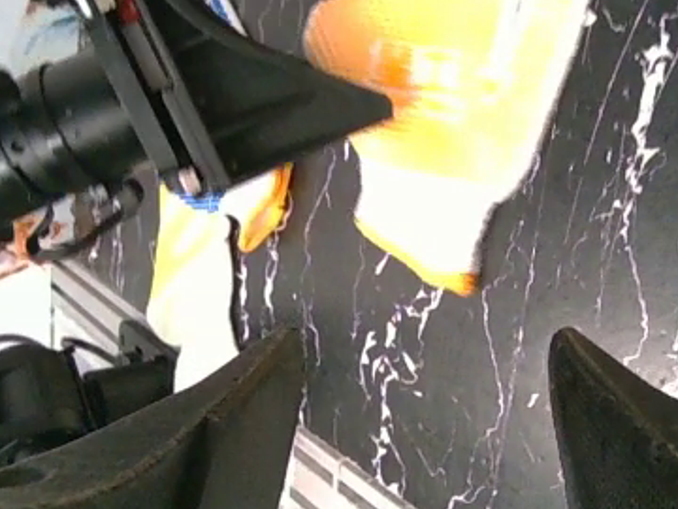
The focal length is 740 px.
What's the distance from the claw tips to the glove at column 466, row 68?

21.0 centimeters

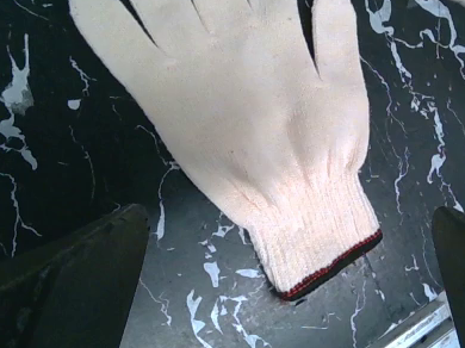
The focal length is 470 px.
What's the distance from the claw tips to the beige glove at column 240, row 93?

12.2 centimeters

